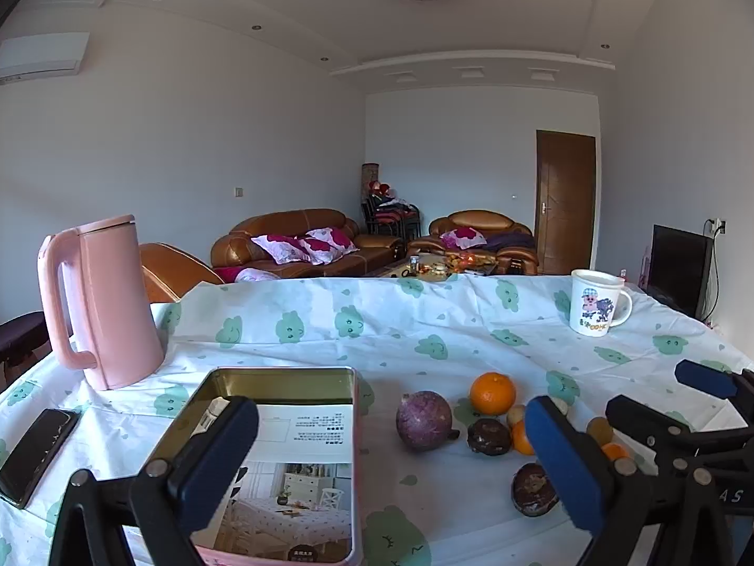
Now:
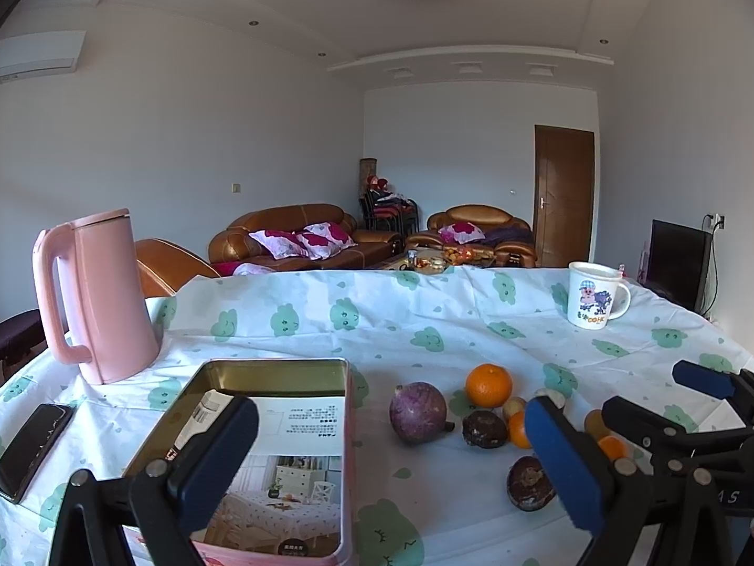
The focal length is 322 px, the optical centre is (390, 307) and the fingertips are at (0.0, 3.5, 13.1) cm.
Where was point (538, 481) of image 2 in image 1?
[542, 488]
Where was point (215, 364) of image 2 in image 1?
[222, 371]
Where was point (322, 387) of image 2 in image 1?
[329, 395]
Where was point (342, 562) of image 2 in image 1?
out of view
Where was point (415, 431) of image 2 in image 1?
[421, 439]
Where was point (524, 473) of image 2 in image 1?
[528, 479]
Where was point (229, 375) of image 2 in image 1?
[235, 382]
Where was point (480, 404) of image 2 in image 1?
[485, 411]
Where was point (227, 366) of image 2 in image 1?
[234, 374]
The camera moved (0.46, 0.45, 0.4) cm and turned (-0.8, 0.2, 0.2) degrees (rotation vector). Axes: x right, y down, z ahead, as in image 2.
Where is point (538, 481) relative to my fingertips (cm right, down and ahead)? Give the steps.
Match in image 1: (542, 488)
Lens distortion: too large to triangulate
Depth by eye ≈ 17.2 cm
Right of the camera ≈ 9.7 cm
Down from the camera ≈ 11.4 cm
From the fingertips = (right, down, depth) - fingertips = (9.7, 11.4, 17.2) - (0.0, 3.5, 13.1) = (9.7, 7.9, 4.1) cm
Between the fingers? no
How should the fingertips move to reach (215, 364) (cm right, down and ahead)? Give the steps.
Match in image 1: (222, 371)
Lens distortion: too large to triangulate
Depth by eye ≈ 28.4 cm
Right of the camera ≈ -17.5 cm
Down from the camera ≈ 5.7 cm
From the fingertips = (right, down, depth) - fingertips = (-17.5, 5.7, 28.4) - (0.0, 3.5, 13.1) = (-17.5, 2.2, 15.3) cm
Between the fingers? no
